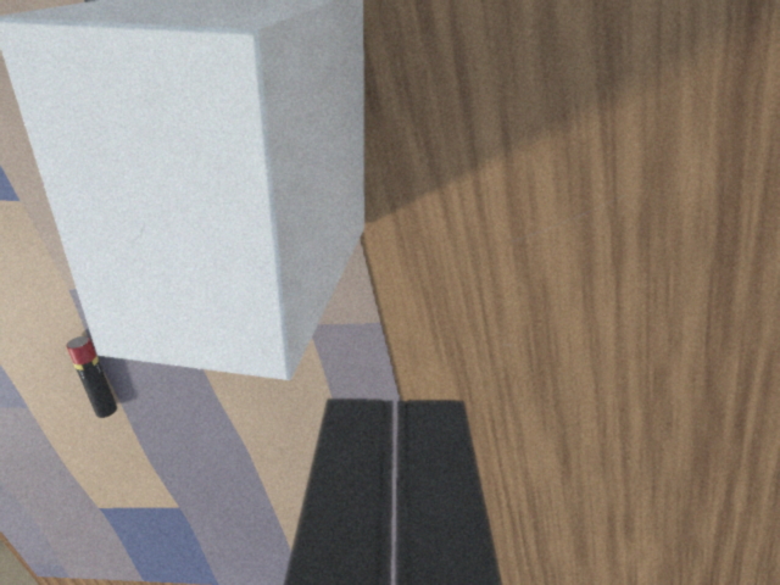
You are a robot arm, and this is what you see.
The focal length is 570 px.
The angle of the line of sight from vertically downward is 33°.
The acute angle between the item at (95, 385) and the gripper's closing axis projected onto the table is 87°.
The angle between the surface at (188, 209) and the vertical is 90°.
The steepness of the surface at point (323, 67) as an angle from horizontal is 90°.
